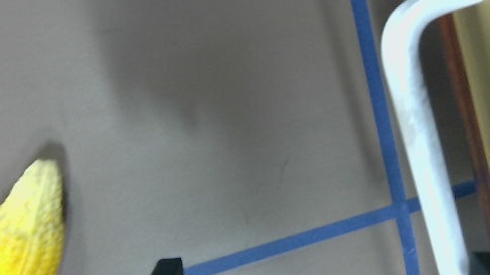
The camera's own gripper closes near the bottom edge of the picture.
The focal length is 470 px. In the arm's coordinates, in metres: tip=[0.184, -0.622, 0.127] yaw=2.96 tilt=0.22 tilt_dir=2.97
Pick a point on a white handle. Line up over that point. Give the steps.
White handle: at (405, 26)
Going straight down, the gripper lands at: (262, 169)
Error right in the image ≈ 0.023 m
Error up in the image ≈ 0.080 m
Image right, in the arm's axes = (cos(yaw), sin(yaw)) = (cos(2.96), sin(2.96)) = (-0.984, 0.181)
Image up, in the arm's axes = (-sin(yaw), cos(yaw)) = (-0.181, -0.984)
Move = error right * image right + error up * image up = 0.023 * (-0.984, 0.181) + 0.080 * (-0.181, -0.984) = (-0.037, -0.075) m
Goal = tip + move = (0.184, -0.622) + (-0.037, -0.075) = (0.147, -0.697) m
Length of the move = sqrt((-0.037)^2 + (-0.075)^2) = 0.084 m
Already lined up (within 0.02 m)? 0.084 >= 0.02, so no
